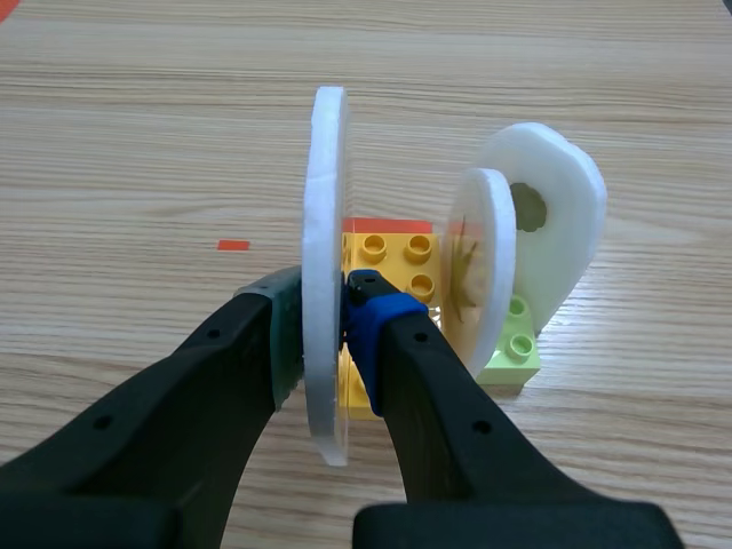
delta depth the brownish-yellow blotch at (459, 276) vs the thin white round disc at (326, 170)?
6.6 cm
Please report the distance between the lens and the spot at pixel (64, 256).
21.6 cm
The light green brick at (512, 352) — depth?
17.0 cm
Nearer to camera: the yellow studded building brick at (396, 254), or the spot at pixel (197, 382)?
The spot at pixel (197, 382)
Is the spot at pixel (669, 323) farther from the camera than the spot at pixel (623, 38)?
No
